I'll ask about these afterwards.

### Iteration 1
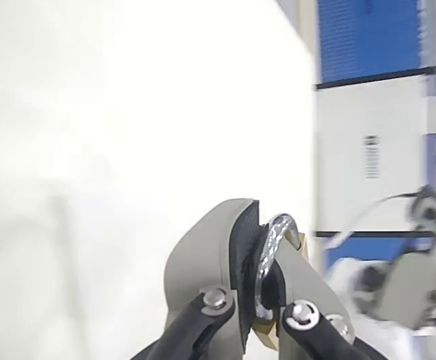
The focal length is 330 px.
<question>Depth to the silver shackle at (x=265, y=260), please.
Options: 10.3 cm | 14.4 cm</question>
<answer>10.3 cm</answer>

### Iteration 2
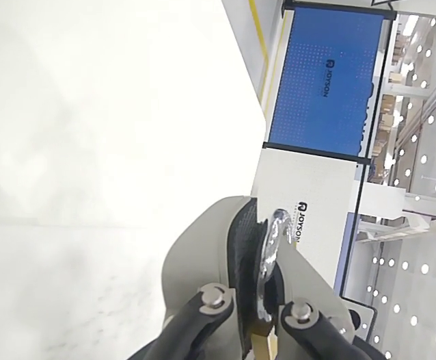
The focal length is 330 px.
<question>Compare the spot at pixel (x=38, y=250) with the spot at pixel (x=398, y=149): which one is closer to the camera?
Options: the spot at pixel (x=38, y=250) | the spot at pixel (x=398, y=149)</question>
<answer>the spot at pixel (x=38, y=250)</answer>
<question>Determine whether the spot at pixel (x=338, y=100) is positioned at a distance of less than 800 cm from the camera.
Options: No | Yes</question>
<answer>Yes</answer>
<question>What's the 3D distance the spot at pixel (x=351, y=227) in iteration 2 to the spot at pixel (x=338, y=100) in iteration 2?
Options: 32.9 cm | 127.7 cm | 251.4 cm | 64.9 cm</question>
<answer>127.7 cm</answer>

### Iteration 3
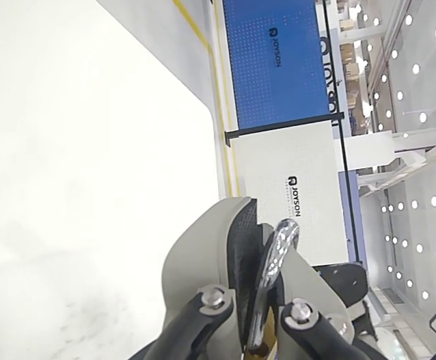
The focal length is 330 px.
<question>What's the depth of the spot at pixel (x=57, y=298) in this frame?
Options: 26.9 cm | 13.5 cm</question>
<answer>26.9 cm</answer>
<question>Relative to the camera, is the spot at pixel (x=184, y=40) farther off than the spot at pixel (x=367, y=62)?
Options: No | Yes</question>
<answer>No</answer>
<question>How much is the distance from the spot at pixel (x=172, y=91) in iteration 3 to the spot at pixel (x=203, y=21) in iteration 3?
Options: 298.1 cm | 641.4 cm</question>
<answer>298.1 cm</answer>
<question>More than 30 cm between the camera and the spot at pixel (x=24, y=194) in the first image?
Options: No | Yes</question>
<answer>No</answer>
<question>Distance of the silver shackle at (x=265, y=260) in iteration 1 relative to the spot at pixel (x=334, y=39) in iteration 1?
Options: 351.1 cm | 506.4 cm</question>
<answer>351.1 cm</answer>
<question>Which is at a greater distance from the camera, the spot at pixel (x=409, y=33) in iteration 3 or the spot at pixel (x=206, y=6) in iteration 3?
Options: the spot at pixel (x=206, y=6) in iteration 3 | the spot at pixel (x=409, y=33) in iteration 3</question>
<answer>the spot at pixel (x=409, y=33) in iteration 3</answer>
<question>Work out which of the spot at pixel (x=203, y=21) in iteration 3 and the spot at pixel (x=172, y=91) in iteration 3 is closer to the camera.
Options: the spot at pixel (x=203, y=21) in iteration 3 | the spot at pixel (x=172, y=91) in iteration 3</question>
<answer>the spot at pixel (x=172, y=91) in iteration 3</answer>
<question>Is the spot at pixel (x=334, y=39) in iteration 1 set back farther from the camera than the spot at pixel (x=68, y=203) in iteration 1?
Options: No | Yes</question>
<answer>Yes</answer>
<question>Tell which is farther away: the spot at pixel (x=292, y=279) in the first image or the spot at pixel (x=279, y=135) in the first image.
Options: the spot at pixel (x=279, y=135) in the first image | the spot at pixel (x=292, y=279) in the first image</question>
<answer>the spot at pixel (x=279, y=135) in the first image</answer>
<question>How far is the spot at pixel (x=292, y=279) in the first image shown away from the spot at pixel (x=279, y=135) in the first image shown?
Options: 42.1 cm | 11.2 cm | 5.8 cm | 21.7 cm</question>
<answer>42.1 cm</answer>
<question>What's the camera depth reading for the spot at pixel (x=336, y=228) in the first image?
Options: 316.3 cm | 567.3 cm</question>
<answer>316.3 cm</answer>
